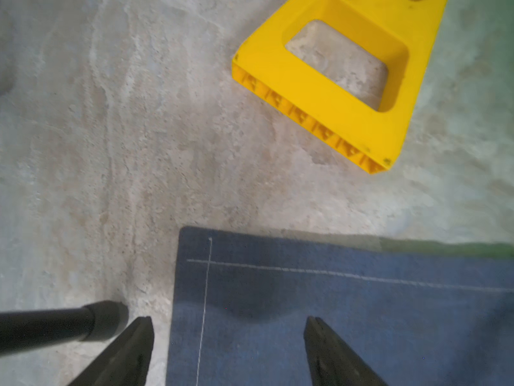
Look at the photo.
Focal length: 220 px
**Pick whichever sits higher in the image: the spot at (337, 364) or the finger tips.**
The finger tips

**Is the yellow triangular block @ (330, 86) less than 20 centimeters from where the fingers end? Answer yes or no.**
Yes

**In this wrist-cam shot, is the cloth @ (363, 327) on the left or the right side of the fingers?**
right

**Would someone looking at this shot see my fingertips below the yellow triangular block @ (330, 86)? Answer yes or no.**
Yes

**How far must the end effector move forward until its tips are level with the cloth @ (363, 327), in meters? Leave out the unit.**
0.012

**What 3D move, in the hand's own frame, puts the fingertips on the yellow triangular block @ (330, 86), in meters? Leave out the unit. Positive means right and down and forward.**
[0.049, -0.086, 0.058]

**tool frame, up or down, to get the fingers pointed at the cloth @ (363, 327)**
down

